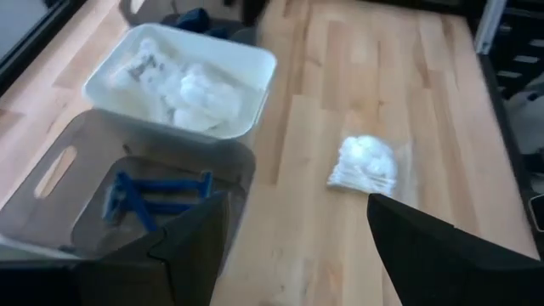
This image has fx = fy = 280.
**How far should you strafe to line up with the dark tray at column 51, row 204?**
left: 0.233 m

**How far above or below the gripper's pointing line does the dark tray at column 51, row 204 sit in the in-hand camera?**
down: 0.083 m

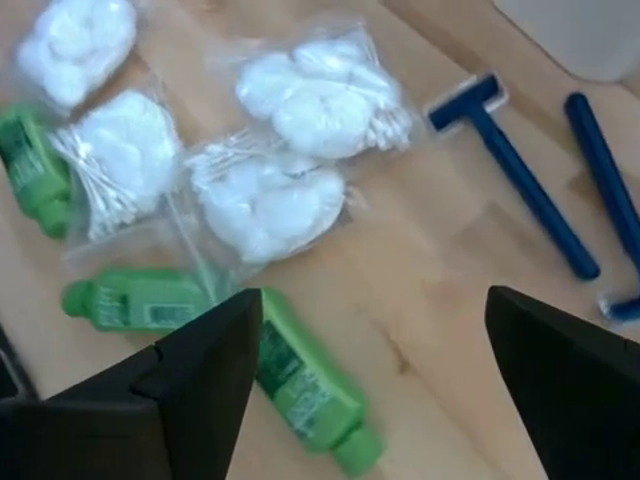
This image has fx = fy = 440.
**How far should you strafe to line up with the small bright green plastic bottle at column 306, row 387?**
left: 0.028 m

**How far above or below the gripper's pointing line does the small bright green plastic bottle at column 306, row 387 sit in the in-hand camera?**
down: 0.081 m

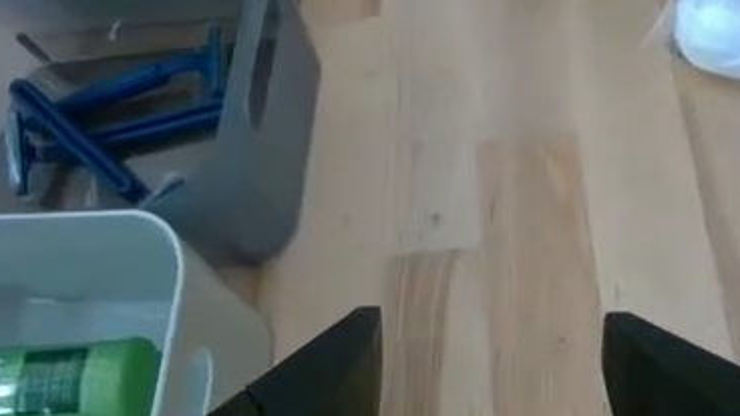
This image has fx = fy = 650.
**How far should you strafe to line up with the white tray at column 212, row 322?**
left: 0.085 m

